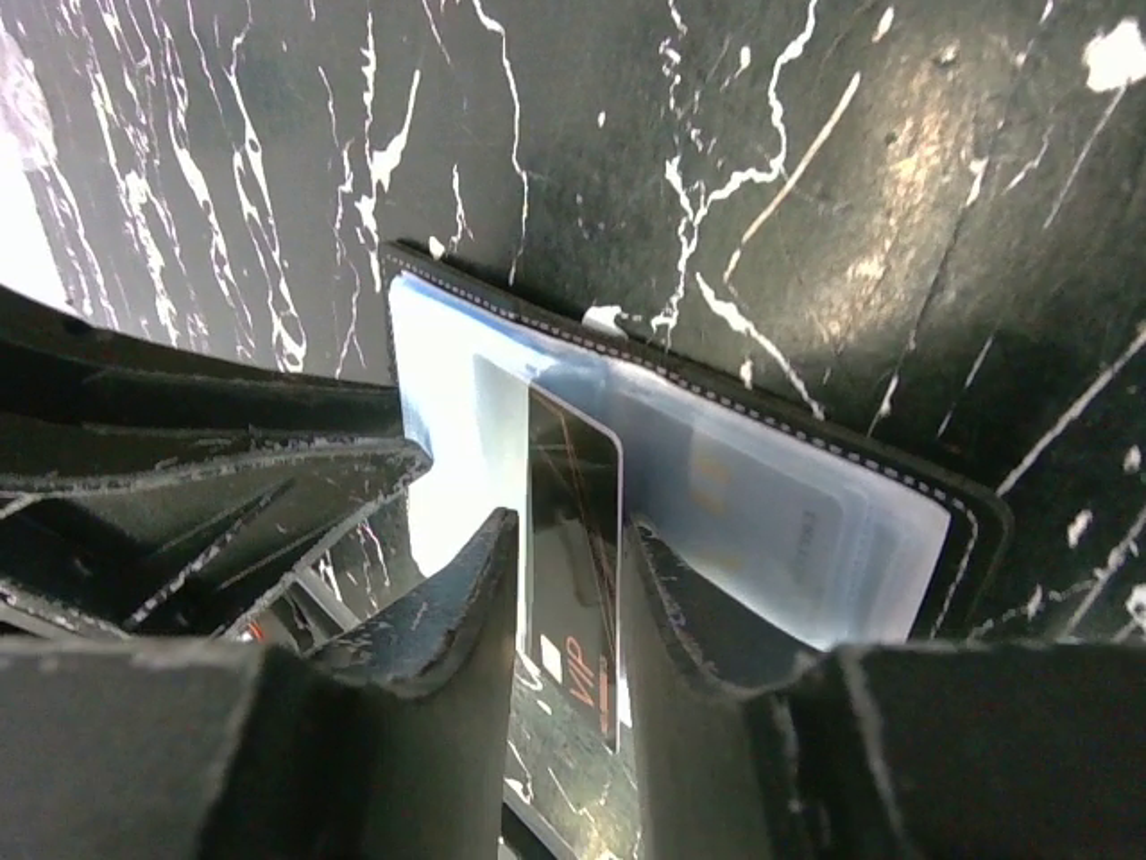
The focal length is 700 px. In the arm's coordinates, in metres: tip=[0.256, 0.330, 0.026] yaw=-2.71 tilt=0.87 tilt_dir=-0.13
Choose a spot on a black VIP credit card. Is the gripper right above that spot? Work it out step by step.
Black VIP credit card: pixel (575, 455)
Going straight down, the gripper lands at: (578, 525)
Gap right in the picture ≈ -0.001 m
Gap up in the picture ≈ 0.016 m
Picture right, in the arm's axes = (cos(yaw), sin(yaw)) = (cos(-2.71), sin(-2.71)) = (-0.908, -0.418)
Picture up, in the arm's axes = (-sin(yaw), cos(yaw)) = (0.418, -0.908)
Move = gap right × picture right + gap up × picture up = -0.001 × (-0.908, -0.418) + 0.016 × (0.418, -0.908) = (0.008, -0.014) m
New position = tip + move = (0.256, 0.330) + (0.008, -0.014) = (0.264, 0.316) m
Length of the move = √(0.008² + (-0.014)²) = 0.016 m
Lined up (within 0.02 m)? 0.016 < 0.02, so yes
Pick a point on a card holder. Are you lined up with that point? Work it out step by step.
Card holder: pixel (846, 538)
Going straight down, the gripper lands at: (578, 525)
Gap right in the picture ≈ 0.054 m
Gap up in the picture ≈ 0.018 m
Picture right, in the arm's axes = (cos(yaw), sin(yaw)) = (cos(-2.71), sin(-2.71)) = (-0.908, -0.418)
Picture up, in the arm's axes = (-sin(yaw), cos(yaw)) = (0.418, -0.908)
Move = gap right × picture right + gap up × picture up = 0.054 × (-0.908, -0.418) + 0.018 × (0.418, -0.908) = (-0.042, -0.039) m
New position = tip + move = (0.256, 0.330) + (-0.042, -0.039) = (0.214, 0.291) m
Length of the move = √((-0.042)² + (-0.039)²) = 0.057 m
Lined up (within 0.02 m)? 0.057 ≥ 0.02, so no
